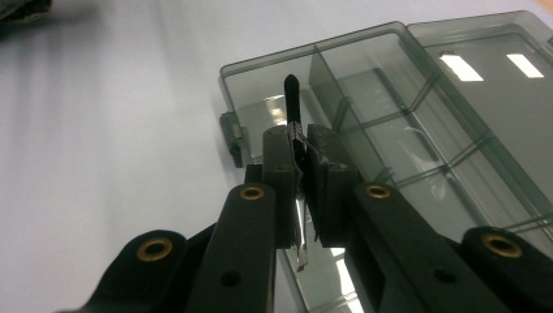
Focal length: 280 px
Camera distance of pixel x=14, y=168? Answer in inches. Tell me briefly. About 7.6 inches.
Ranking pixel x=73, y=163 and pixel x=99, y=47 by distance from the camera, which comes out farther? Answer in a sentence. Pixel x=99, y=47 is further away.
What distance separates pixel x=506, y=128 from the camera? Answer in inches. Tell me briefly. Maybe 8.0 inches.
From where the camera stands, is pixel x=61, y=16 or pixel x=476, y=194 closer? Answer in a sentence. I'd say pixel x=476, y=194.
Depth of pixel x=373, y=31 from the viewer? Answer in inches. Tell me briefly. Roughly 7.6 inches from the viewpoint.
